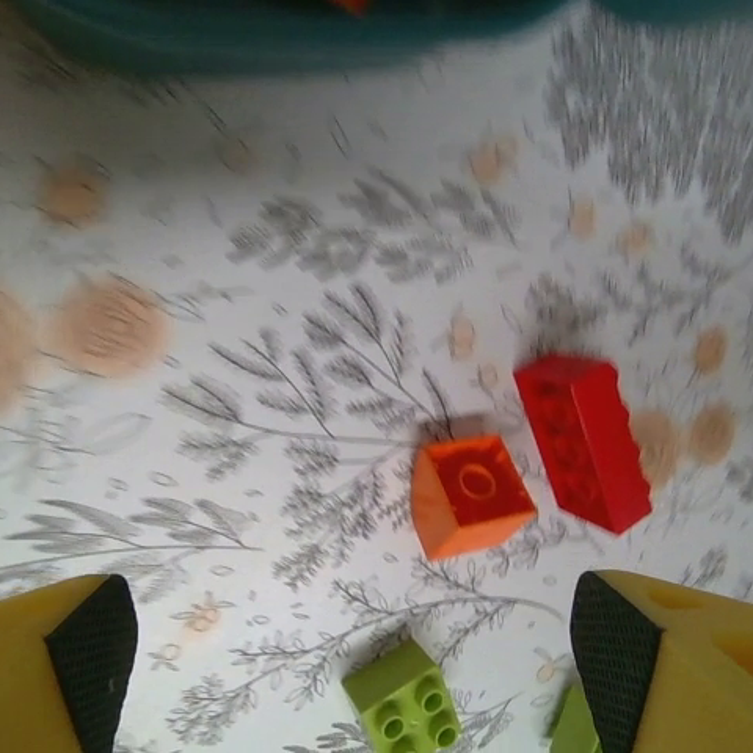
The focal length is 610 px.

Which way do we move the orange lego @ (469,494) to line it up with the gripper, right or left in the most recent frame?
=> Left
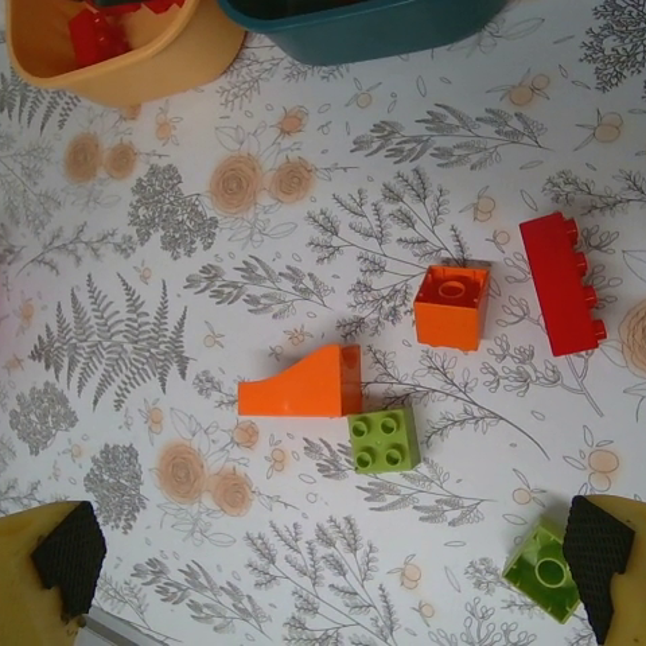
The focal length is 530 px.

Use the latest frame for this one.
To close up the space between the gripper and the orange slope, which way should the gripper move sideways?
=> Left
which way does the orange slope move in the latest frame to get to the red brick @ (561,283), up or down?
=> Up
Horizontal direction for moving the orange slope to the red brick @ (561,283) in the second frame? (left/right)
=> Right
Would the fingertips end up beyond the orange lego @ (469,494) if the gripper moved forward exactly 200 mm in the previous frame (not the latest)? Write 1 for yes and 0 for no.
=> 1
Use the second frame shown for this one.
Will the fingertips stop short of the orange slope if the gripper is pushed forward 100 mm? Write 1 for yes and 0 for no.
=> 1
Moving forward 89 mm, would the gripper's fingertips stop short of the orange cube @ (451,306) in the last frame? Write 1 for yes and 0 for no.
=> 1
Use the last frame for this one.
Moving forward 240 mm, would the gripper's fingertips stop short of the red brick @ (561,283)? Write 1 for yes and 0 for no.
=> 0
